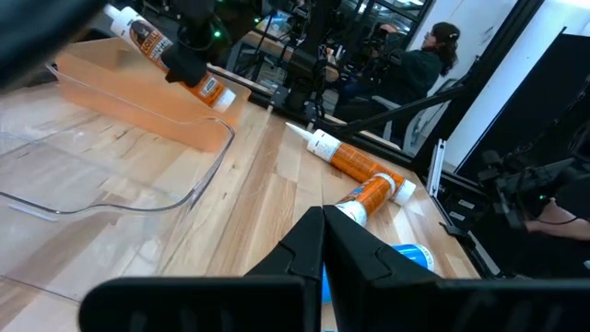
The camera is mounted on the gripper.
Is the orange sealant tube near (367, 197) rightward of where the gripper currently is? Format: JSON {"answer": true}
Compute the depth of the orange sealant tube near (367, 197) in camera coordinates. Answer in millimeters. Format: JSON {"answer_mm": 448}
